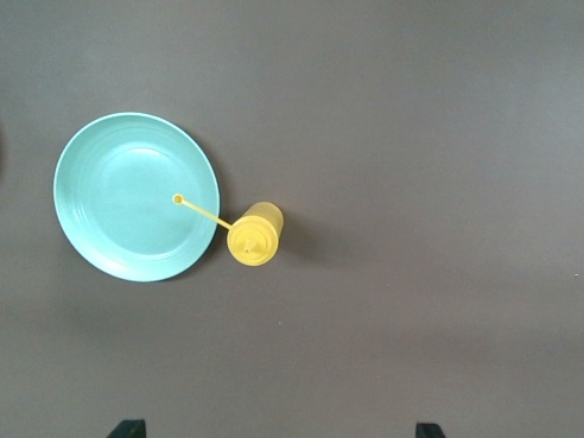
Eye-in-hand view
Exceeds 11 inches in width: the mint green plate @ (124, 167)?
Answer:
Nope
